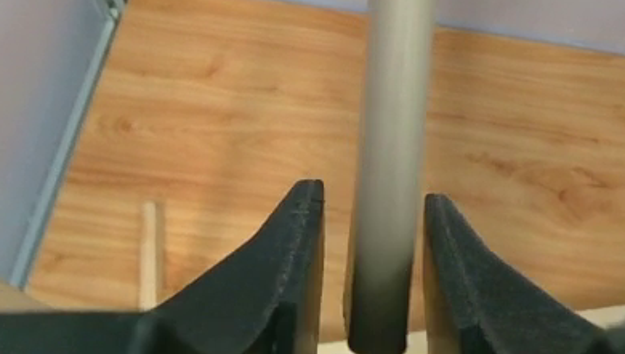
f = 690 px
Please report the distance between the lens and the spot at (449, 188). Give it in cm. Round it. 59 centimeters
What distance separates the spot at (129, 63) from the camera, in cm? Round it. 64 centimeters
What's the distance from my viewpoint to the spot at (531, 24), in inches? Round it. 24 inches
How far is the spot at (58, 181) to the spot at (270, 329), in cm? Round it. 57 centimeters
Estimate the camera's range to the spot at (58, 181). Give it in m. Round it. 0.61 meters
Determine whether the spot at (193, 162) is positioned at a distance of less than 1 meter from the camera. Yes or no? Yes
